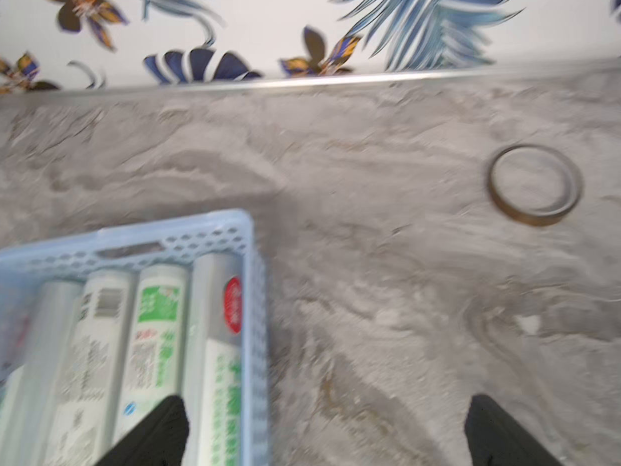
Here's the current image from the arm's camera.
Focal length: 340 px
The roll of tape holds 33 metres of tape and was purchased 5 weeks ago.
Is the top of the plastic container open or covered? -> The top of the plastic container is open.
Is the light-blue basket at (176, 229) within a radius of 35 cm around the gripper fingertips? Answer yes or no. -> Yes.
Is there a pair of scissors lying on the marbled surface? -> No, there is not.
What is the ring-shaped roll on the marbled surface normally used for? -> Sticking or sealing things together.
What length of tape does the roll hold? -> The roll holds 33 metres of tape.
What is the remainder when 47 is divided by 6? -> The remainder is 5.
